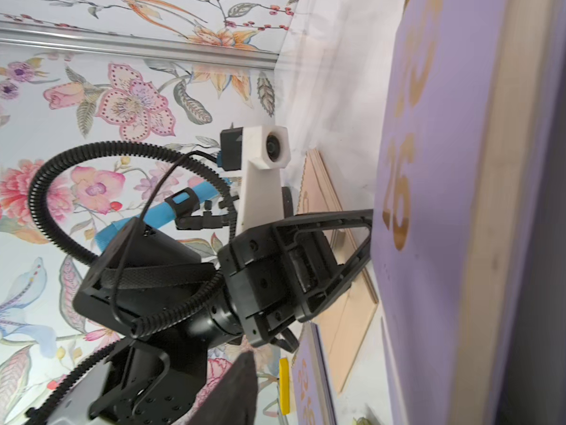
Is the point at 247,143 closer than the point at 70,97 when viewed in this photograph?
Yes

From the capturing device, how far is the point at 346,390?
0.318 m

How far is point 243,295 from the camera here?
0.676ft

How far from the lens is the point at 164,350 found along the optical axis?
0.264 meters

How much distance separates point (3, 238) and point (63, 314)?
0.182 metres

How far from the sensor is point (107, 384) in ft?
0.944

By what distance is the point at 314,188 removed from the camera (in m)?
0.363

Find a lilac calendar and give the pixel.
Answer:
(434, 196)

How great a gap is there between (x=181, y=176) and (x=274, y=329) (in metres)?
0.627

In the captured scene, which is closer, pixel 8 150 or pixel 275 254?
pixel 275 254

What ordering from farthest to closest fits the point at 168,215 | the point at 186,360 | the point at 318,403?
the point at 168,215 → the point at 318,403 → the point at 186,360

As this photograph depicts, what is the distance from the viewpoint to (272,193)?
251mm

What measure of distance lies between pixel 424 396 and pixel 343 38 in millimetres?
297

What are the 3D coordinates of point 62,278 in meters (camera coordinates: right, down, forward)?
(-0.443, 0.124, 0.769)

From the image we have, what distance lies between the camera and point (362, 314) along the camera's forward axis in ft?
0.855

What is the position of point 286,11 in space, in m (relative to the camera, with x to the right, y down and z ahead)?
(0.009, -0.357, 0.597)

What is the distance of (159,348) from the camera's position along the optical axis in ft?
0.860

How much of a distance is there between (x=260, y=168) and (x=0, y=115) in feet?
2.449
